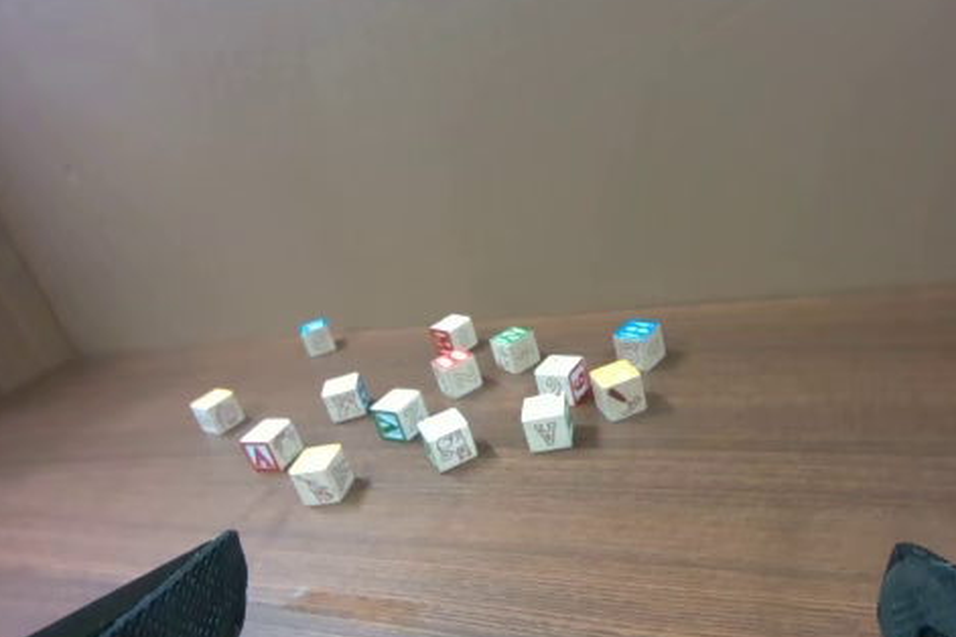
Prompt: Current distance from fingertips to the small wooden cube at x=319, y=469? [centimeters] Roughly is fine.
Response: 40 centimetres

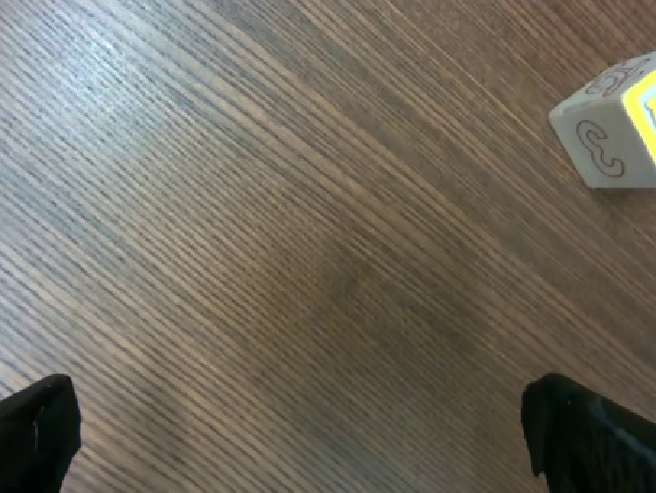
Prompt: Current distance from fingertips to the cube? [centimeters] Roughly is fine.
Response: 12 centimetres

